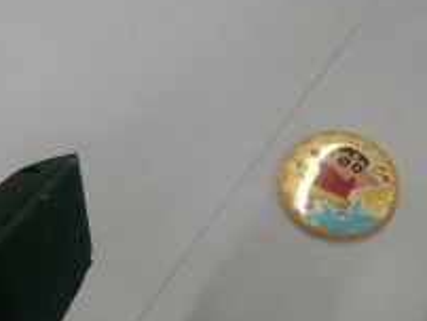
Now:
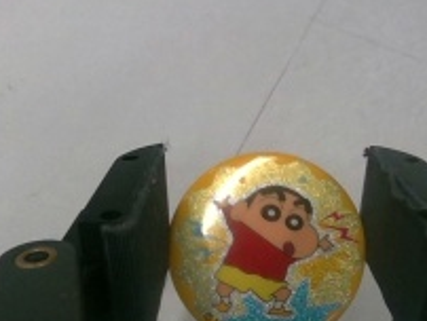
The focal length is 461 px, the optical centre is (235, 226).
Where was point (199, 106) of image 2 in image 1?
[282, 51]
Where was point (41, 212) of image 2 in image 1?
[152, 117]
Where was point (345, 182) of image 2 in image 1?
[399, 116]
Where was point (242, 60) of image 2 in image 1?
[320, 19]
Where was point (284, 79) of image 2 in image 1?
[354, 36]
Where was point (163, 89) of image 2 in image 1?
[254, 37]
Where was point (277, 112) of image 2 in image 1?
[347, 60]
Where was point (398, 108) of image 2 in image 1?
out of view
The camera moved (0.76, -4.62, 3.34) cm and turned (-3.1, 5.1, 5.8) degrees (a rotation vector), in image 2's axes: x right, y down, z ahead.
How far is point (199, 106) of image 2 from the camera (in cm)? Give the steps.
In image 1: (282, 51)
Lens distortion: small
Corrected for the turn = (282, 51) rotated by (3.1, -5.1, -5.8) degrees = (222, 21)
Disparity in y = 21 - 106 = -85 px
Pixels from centre = 21 - 226 = -205 px
Depth = (focal length * move down - pixels from centre * move ahead) / disparity = (461 * (-4.62) - (-205) * 3.34) / (-85) = (-2129.82 - (-684.7)) / (-85) = -1445.12 / (-85) = 17.0 cm
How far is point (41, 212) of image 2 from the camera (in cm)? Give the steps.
In image 1: (152, 117)
Lens distortion: small
Corrected for the turn = (152, 117) rotated by (3.1, -5.1, -5.8) degrees = (95, 99)
Disparity in y = 99 - 212 = -113 px
Pixels from centre = 99 - 226 = -127 px
Depth = (focal length * move down - pixels from centre * move ahead) / disparity = (461 * (-4.62) - (-127) * 3.34) / (-113) = (-2129.82 - (-424.18)) / (-113) = -1705.64 / (-113) = 15.1 cm
